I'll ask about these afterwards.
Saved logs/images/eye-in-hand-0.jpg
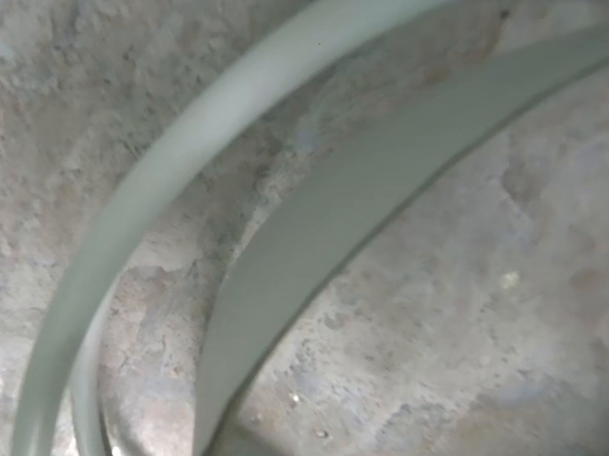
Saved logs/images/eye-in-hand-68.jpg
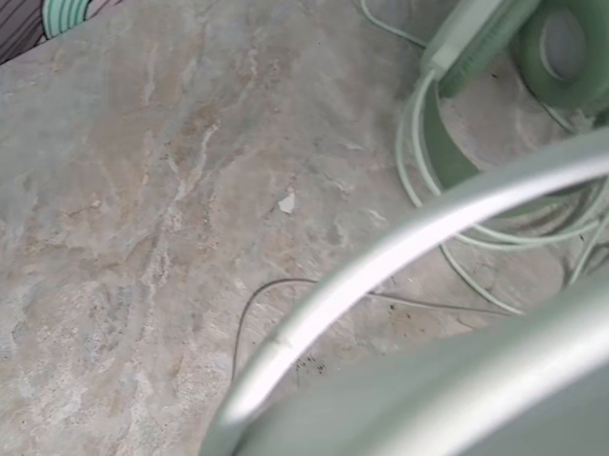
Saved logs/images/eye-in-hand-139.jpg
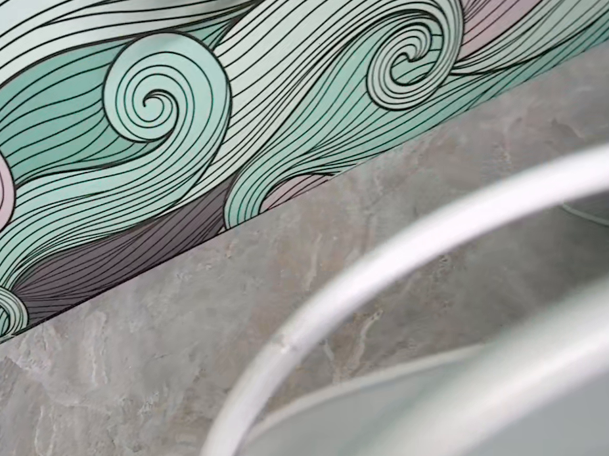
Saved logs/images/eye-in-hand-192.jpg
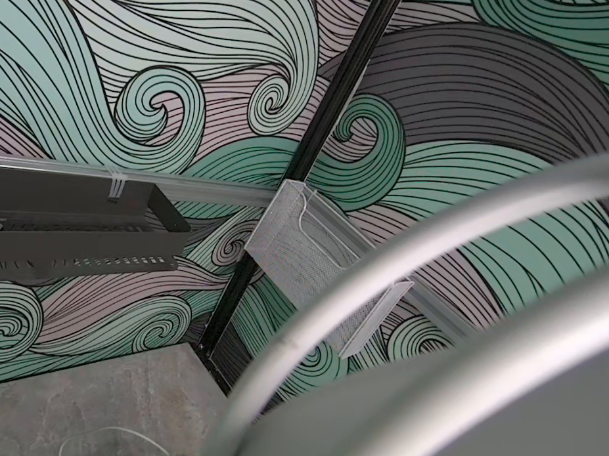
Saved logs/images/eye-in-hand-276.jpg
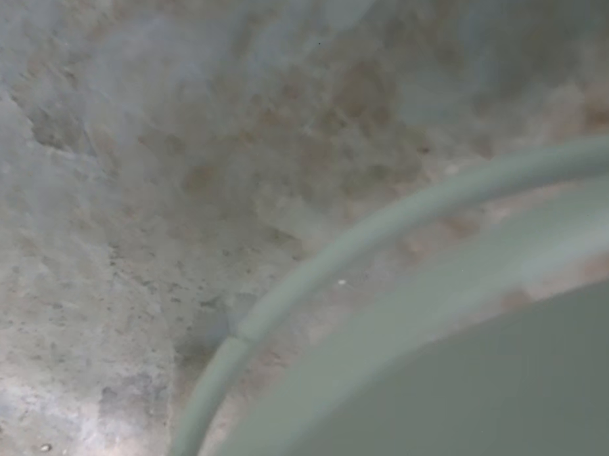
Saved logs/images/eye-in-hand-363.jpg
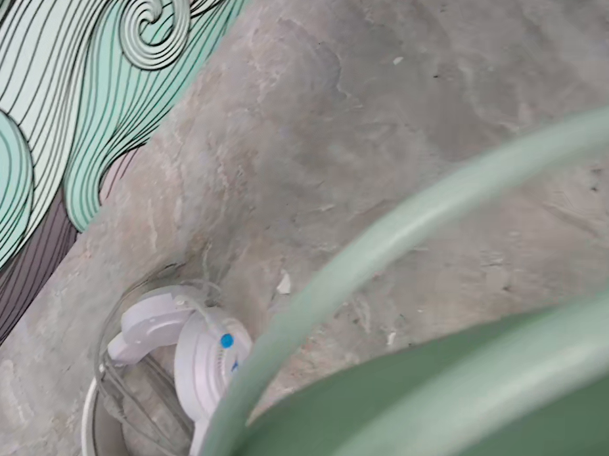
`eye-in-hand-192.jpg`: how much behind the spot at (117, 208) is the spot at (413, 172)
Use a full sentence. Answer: Measured from the camera, the spot at (413, 172) sits behind the spot at (117, 208) by 0.182 metres.
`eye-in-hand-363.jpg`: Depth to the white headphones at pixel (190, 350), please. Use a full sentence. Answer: The camera sees the white headphones at pixel (190, 350) at a depth of 0.353 metres.
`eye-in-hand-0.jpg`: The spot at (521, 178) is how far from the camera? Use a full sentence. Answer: From where the picture was taken, the spot at (521, 178) is about 0.120 metres away.
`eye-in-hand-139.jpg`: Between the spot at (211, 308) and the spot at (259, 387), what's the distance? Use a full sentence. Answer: The real-world distance between the spot at (211, 308) and the spot at (259, 387) is approximately 0.472 metres.
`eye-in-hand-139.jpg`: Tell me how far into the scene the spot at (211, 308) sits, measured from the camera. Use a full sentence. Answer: Relative to the camera, the spot at (211, 308) sits at a depth of 0.528 metres.
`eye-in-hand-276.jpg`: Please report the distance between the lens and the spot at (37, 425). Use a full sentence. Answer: The picture puts the spot at (37, 425) at a depth of 0.099 metres.
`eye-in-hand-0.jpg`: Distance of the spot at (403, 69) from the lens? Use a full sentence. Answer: In camera coordinates, the spot at (403, 69) has a depth of 0.104 metres.
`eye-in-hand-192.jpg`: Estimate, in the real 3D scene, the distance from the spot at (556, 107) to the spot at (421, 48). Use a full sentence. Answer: In the real scene, the spot at (556, 107) and the spot at (421, 48) are separated by 0.211 metres, point to point.
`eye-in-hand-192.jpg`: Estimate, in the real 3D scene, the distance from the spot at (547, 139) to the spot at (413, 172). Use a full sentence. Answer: The distance from the spot at (547, 139) to the spot at (413, 172) is 0.175 metres.
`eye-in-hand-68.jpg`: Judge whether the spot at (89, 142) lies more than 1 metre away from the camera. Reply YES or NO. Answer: NO
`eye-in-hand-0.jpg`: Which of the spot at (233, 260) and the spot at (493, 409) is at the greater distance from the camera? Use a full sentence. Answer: Of the spot at (233, 260) and the spot at (493, 409), the one with the larger depth is the spot at (493, 409).
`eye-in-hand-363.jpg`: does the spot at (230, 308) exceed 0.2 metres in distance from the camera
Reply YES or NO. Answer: YES
